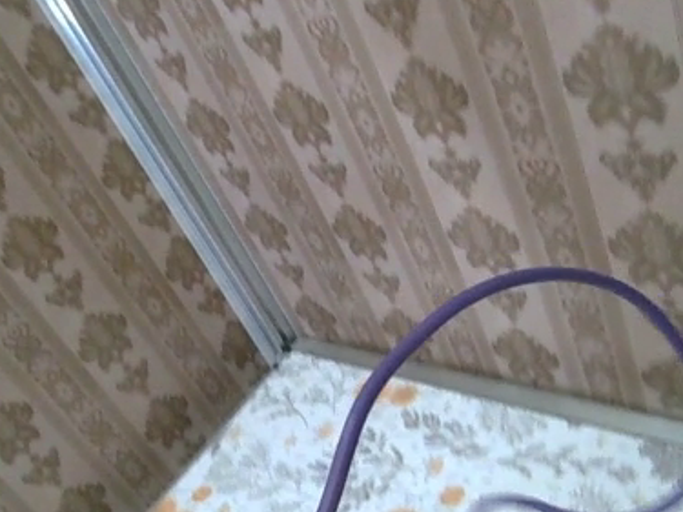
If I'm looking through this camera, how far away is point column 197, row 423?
34.4 in
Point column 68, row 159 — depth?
28.7 in
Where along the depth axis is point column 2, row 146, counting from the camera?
26.7 in
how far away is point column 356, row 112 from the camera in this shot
23.9 in
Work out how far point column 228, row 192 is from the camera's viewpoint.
31.9 in
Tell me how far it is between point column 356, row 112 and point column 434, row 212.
4.3 in
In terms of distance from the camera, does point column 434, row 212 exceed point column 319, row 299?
No
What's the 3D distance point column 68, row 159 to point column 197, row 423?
14.2 in
